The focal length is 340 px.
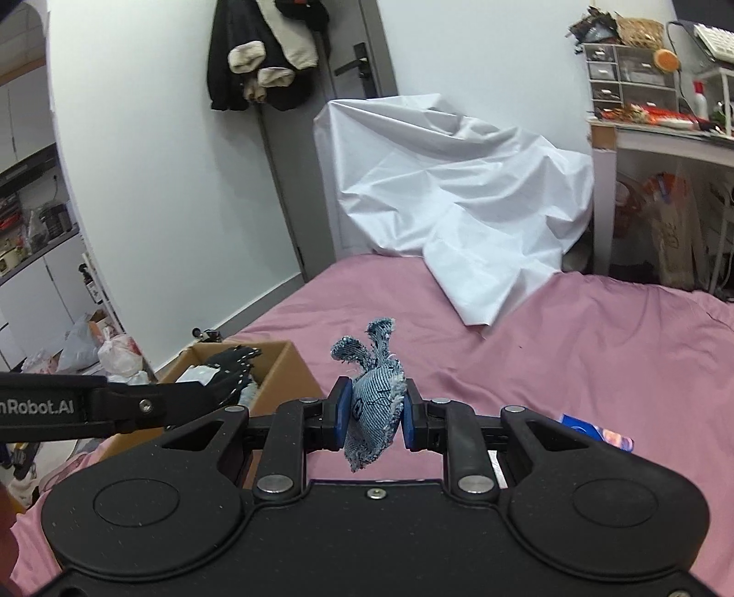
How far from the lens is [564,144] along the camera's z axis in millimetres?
749

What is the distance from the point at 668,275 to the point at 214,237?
1.628 m

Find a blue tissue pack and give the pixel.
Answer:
(597, 432)

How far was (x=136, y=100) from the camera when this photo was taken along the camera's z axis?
92.5 cm

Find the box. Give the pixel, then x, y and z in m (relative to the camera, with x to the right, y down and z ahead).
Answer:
(285, 381), at (-0.081, 0.070, 0.291)

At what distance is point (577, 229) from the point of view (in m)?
0.541

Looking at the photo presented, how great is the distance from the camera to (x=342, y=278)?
0.636m

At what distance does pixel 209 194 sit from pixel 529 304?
1371mm

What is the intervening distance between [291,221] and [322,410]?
5.458 ft

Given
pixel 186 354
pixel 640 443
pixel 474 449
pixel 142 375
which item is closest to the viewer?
pixel 474 449

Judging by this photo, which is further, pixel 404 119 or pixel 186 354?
pixel 404 119

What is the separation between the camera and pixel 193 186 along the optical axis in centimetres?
124.4

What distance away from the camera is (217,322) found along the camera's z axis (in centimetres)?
144.9

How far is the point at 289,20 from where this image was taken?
89.0 centimetres

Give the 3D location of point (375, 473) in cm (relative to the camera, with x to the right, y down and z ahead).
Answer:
(-0.1, 14.8, 27.1)

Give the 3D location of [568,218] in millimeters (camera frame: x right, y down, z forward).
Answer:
(345, -150, 533)

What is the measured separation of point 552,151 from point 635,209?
0.716 feet

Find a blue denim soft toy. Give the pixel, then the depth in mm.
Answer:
(374, 400), 122 mm

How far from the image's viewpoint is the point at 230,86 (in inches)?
43.10

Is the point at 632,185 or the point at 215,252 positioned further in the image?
the point at 215,252
